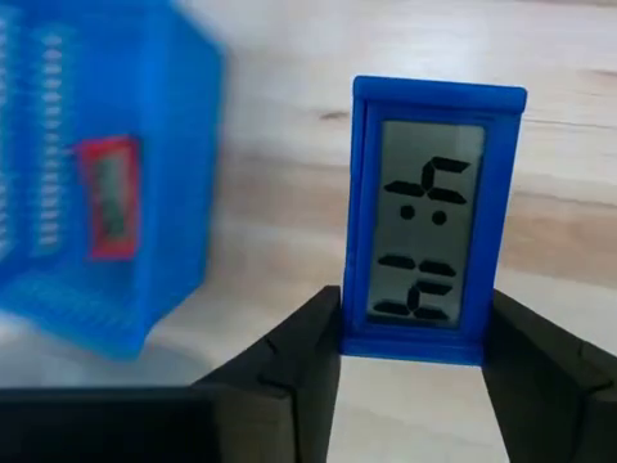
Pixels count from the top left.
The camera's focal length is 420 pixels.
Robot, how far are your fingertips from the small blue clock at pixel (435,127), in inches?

1.9 in

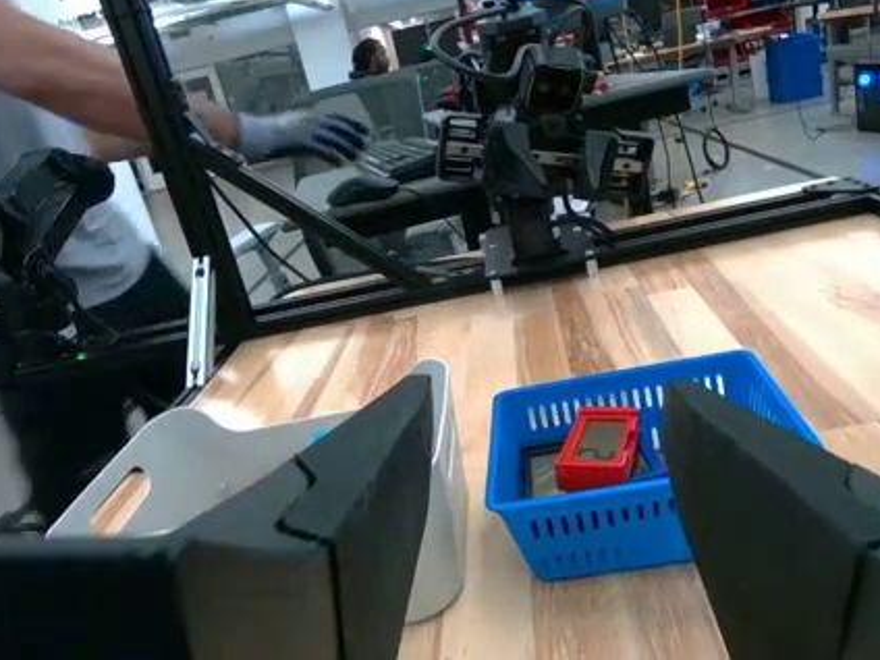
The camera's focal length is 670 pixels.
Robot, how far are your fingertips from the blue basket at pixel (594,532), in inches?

9.0 in

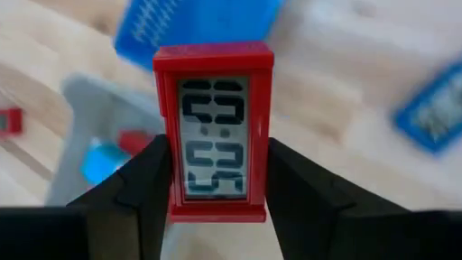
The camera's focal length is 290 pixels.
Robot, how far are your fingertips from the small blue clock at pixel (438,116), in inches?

7.1 in

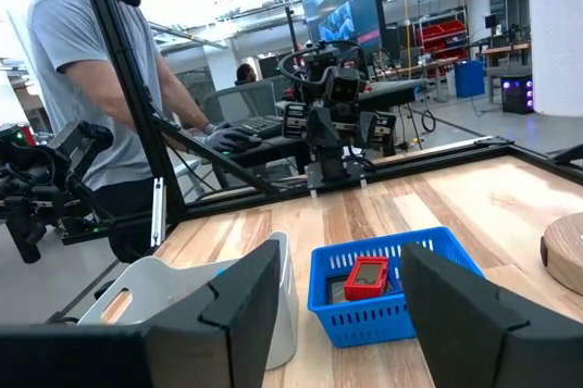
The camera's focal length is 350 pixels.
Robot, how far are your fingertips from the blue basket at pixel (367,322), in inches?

9.0 in

